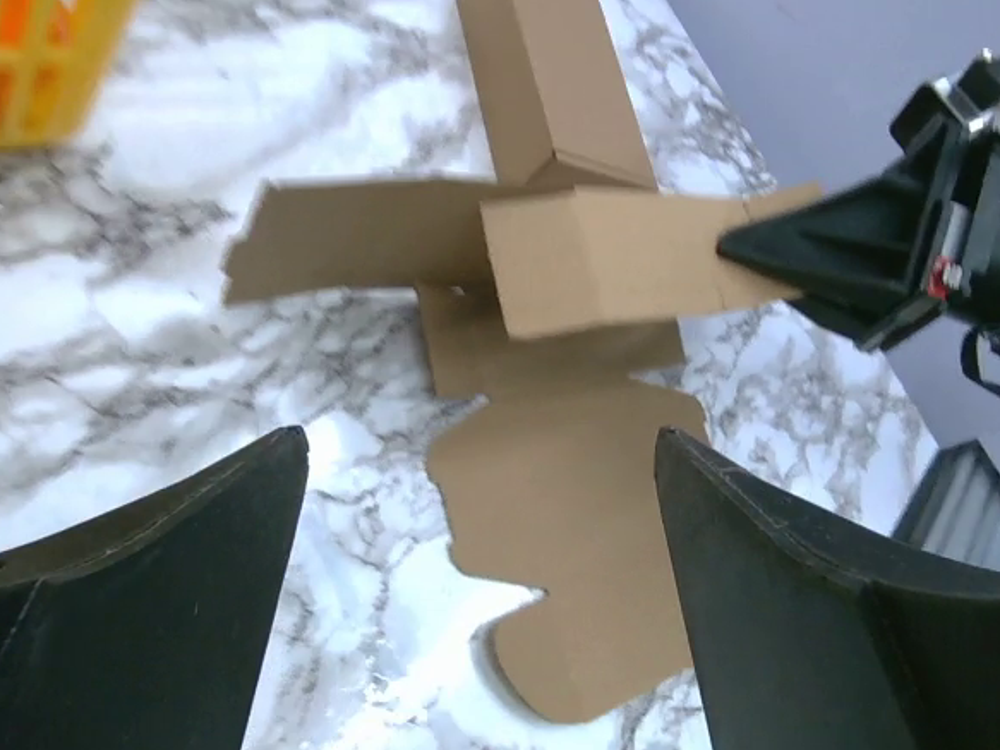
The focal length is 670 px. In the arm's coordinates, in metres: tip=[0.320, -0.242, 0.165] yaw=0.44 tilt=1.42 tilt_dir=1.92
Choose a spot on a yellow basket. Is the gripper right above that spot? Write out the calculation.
Yellow basket: at (43, 7)
Spot straight below the gripper: (275, 570)
Error right in the picture ≈ -0.120 m
Error up in the picture ≈ 0.130 m
Picture right, in the arm's axes = (cos(yaw), sin(yaw)) = (cos(0.44), sin(0.44)) = (0.905, 0.426)
Picture up, in the arm's axes = (-sin(yaw), cos(yaw)) = (-0.426, 0.905)
Move = error right · picture right + error up · picture up = -0.120 · (0.905, 0.426) + 0.130 · (-0.426, 0.905) = (-0.164, 0.067) m
Goal = tip + move = (0.320, -0.242) + (-0.164, 0.067) = (0.156, -0.175) m
Distance to move = √((-0.164)² + 0.067²) = 0.177 m
Lined up (within 0.02 m)? 0.177 ≥ 0.02, so no
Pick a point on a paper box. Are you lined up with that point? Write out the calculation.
Paper box: at (592, 266)
Spot straight below the gripper: (275, 570)
Error right in the picture ≈ 0.077 m
Error up in the picture ≈ 0.111 m
Picture right, in the arm's axes = (cos(yaw), sin(yaw)) = (cos(0.44), sin(0.44)) = (0.905, 0.426)
Picture up, in the arm's axes = (-sin(yaw), cos(yaw)) = (-0.426, 0.905)
Move = error right · picture right + error up · picture up = 0.077 · (0.905, 0.426) + 0.111 · (-0.426, 0.905) = (0.022, 0.133) m
Goal = tip + move = (0.320, -0.242) + (0.022, 0.133) = (0.342, -0.109) m
Distance to move = √(0.022² + 0.133²) = 0.135 m
Lined up (within 0.02 m)? 0.135 ≥ 0.02, so no
